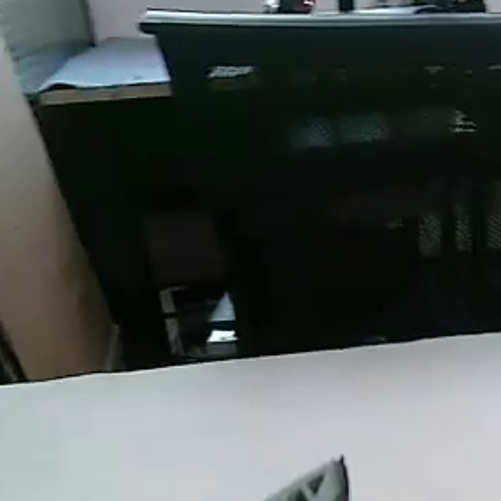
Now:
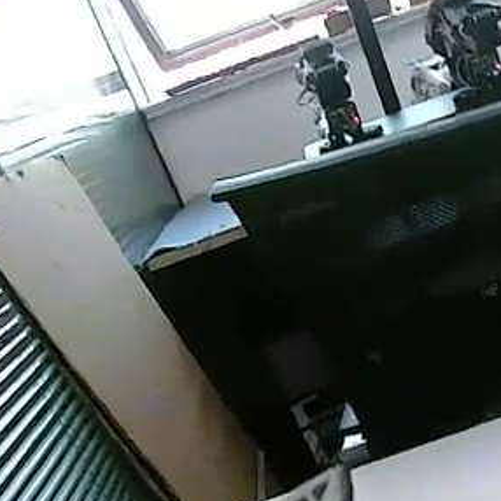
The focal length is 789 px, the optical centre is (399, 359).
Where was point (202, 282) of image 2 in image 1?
[96, 132]
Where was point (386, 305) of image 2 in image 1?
[290, 205]
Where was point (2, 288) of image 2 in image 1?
out of view
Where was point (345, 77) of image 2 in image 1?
out of view
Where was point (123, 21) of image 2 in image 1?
out of view
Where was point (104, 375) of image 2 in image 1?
out of view
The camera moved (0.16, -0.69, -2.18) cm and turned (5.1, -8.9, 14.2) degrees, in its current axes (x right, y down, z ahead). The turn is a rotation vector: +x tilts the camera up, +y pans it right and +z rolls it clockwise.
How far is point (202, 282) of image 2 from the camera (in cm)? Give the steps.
In image 1: (96, 132)
Lens distortion: small
Corrected for the turn = (96, 132) rotated by (-5.1, 8.9, -14.2) degrees = (198, 276)
Disparity in y = 276 − 282 = -6 px, too small to triangulate
Depth ≈ 145.1 cm
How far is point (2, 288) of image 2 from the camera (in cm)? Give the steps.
In image 1: out of view, so can't triangulate
Depth ≈ 94.9 cm
